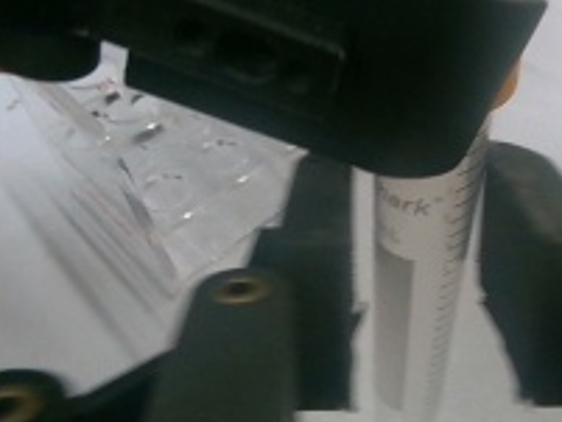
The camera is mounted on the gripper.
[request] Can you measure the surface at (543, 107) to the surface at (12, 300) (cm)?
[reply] 23.1 cm
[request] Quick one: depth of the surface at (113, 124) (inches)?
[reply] 7.2 in
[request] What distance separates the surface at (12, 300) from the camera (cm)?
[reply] 23.6 cm
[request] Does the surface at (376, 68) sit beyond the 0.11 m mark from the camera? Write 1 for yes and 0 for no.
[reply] 0
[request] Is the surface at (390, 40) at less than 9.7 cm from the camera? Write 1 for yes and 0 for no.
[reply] 1
